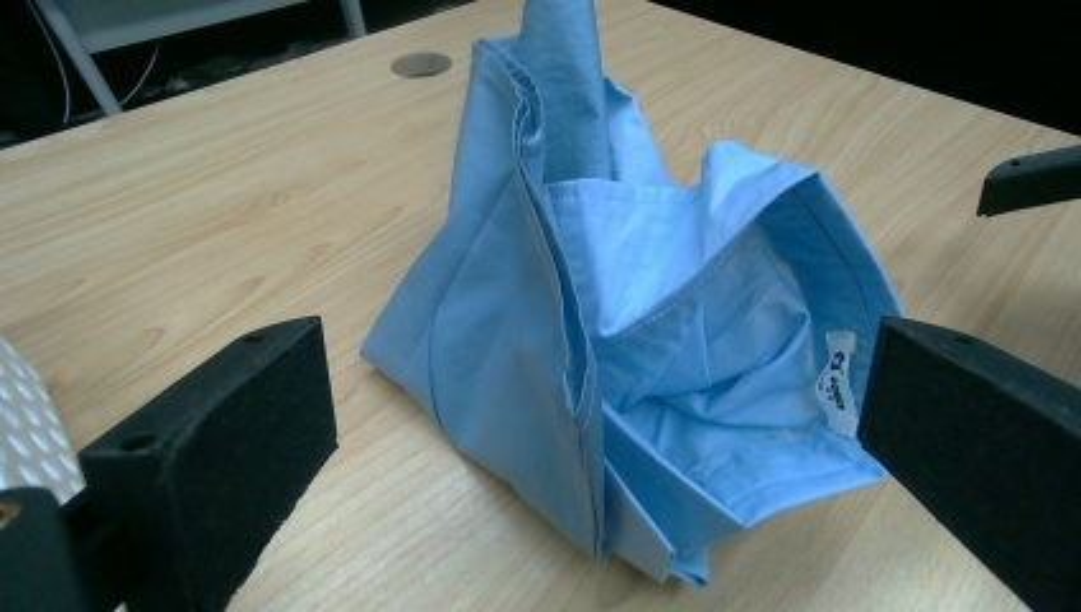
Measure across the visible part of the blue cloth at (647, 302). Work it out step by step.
True span ≈ 13.2 cm
Endpoints: (510, 486), (759, 153)
Span in the image = √((759 − 510)² + (486 − 153)²) = 416 px
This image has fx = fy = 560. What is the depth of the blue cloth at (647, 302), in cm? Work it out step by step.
Distance from the camera = focal length × true span / span in the image = 560 × 13.2 / 416 = 17.8 cm
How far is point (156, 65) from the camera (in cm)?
162.7
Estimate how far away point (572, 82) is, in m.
0.18
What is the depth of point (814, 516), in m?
0.20
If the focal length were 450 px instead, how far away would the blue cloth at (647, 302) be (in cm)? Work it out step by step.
Distance from the camera = focal length × true span / span in the image = 450 × 13.2 / 416 = 14.3 cm
